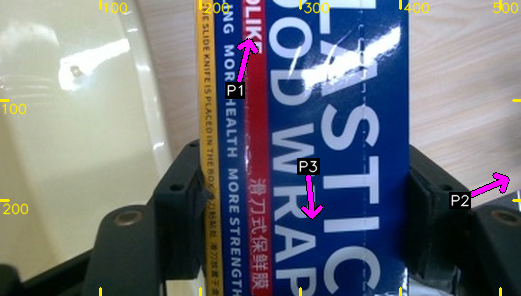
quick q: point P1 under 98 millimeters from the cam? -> yep
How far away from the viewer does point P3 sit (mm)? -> 80 millimeters
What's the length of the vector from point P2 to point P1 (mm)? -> 503 millimeters
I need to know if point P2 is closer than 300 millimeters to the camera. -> nope
